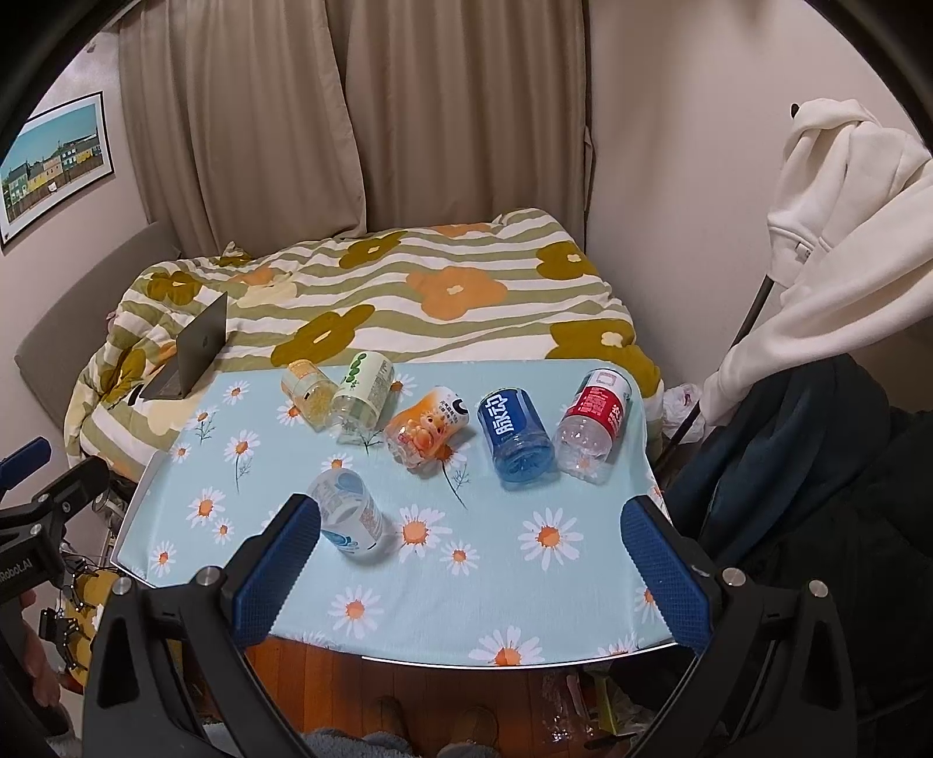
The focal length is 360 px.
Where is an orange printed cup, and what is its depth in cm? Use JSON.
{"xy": [426, 427], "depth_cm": 37.5}
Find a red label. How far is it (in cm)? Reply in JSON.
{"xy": [597, 405], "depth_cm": 37.2}
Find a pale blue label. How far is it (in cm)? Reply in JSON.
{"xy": [349, 516], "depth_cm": 28.3}
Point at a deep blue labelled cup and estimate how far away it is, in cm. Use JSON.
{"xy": [514, 430], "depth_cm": 35.5}
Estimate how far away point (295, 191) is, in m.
1.293
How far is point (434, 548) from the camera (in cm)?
33.2
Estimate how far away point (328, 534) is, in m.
0.289
